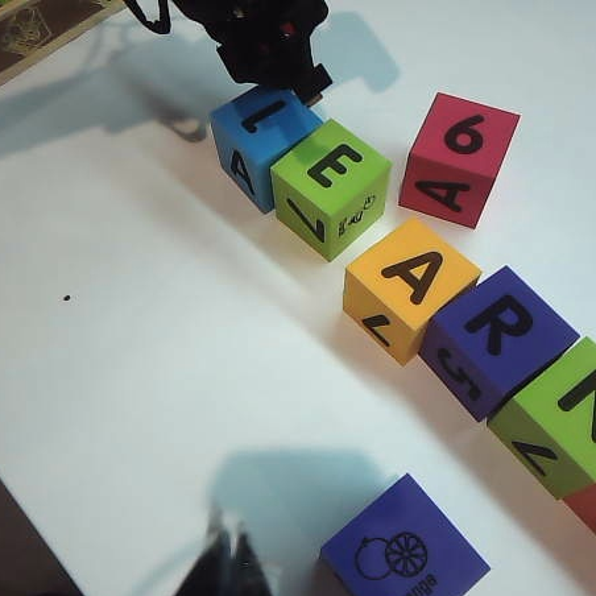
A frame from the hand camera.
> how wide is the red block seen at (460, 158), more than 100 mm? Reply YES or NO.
NO
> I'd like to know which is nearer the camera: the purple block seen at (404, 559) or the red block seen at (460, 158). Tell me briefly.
That's the purple block.
